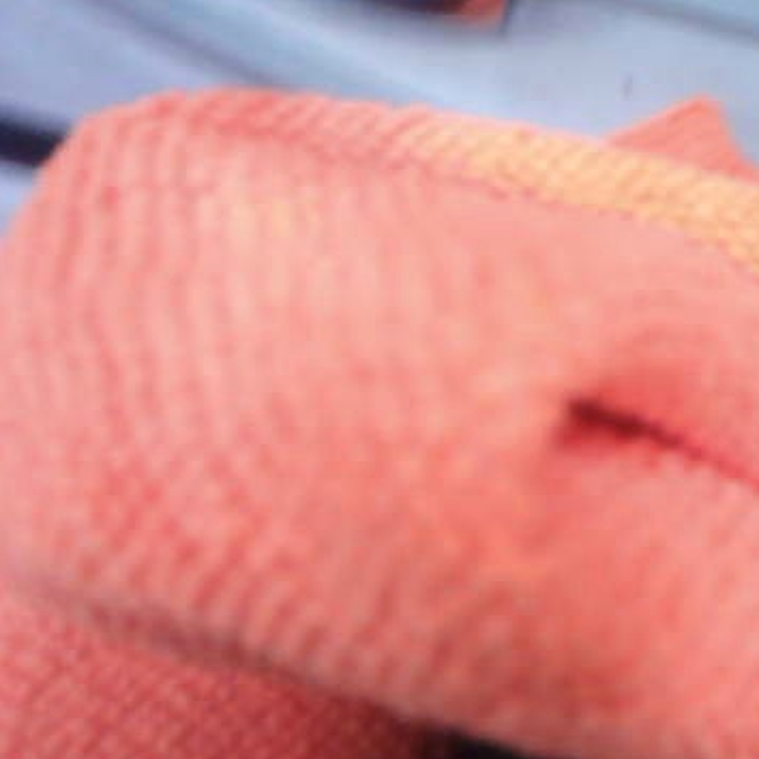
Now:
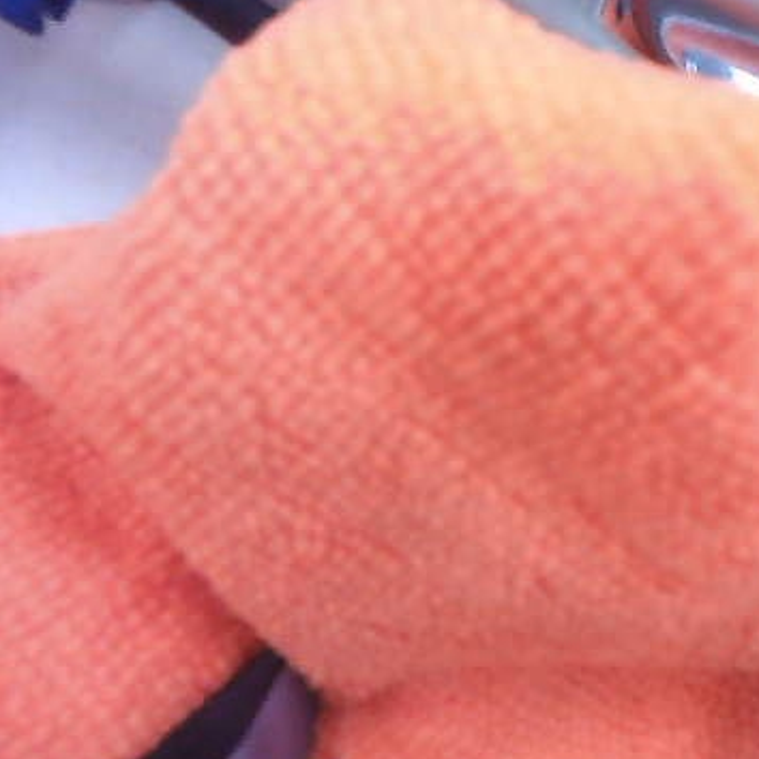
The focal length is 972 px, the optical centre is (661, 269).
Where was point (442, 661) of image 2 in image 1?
out of view
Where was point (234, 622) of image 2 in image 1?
out of view
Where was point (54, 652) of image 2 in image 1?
out of view
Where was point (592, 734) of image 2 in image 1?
out of view
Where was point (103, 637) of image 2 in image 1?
out of view
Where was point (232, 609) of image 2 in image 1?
out of view
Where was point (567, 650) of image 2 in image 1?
out of view
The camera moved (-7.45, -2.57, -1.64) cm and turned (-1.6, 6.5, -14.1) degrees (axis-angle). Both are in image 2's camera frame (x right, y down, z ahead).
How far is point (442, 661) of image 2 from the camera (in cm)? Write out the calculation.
Match in image 1: out of view, so can't triangulate
Depth by eye ≈ 7.9 cm
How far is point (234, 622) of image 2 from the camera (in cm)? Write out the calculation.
Match in image 1: out of view, so can't triangulate
Depth by eye ≈ 7.8 cm
